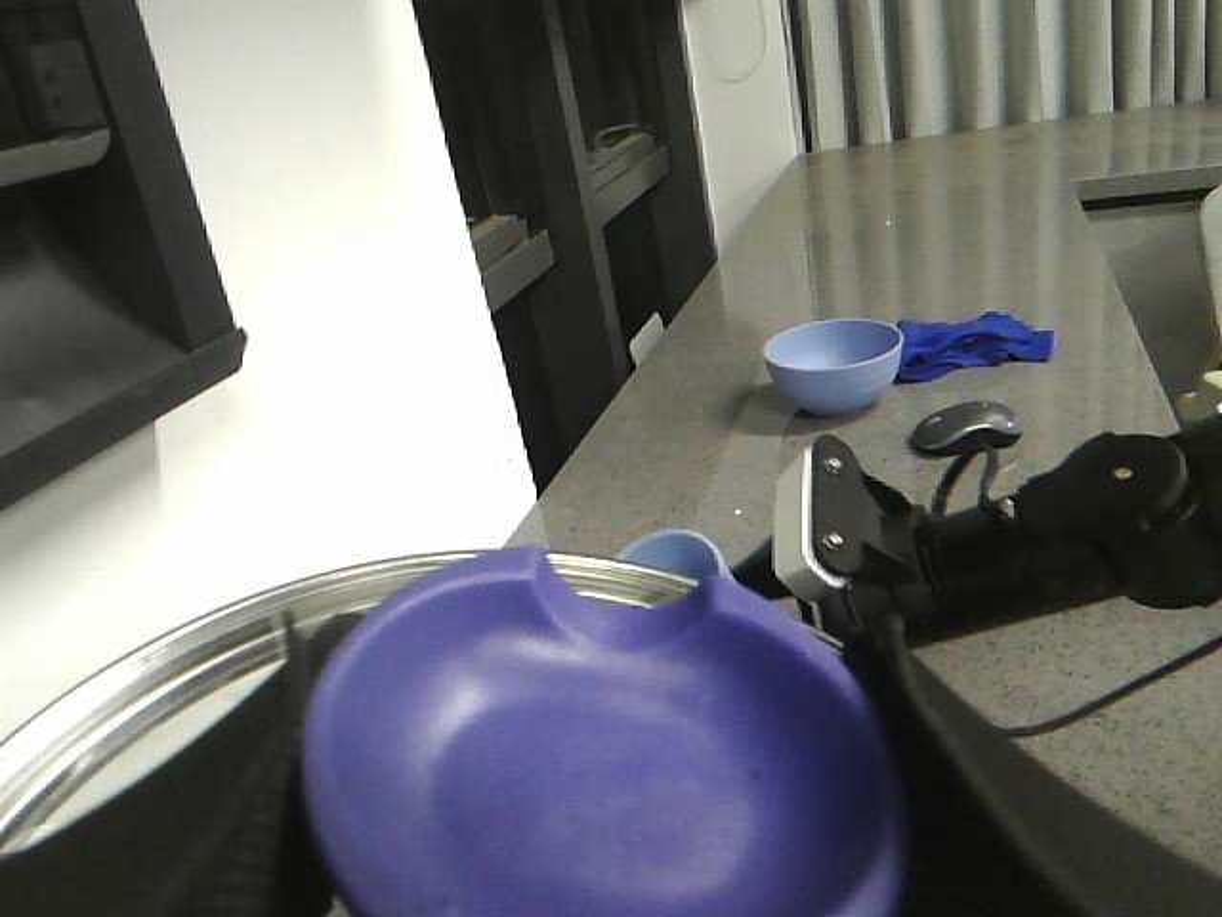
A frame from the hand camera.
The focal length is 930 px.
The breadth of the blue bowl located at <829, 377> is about 13.0 centimetres.
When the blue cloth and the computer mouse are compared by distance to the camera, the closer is the computer mouse.
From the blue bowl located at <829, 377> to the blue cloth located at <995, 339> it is 23.2 centimetres.
